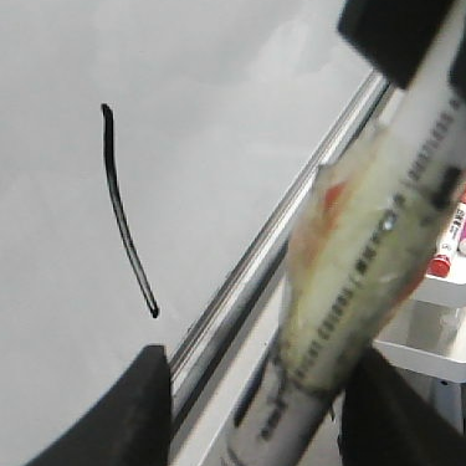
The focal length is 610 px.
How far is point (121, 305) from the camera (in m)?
0.216
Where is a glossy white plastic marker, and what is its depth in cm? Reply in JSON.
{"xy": [378, 209], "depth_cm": 9.4}
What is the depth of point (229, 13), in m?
0.261
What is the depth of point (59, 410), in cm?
19.4
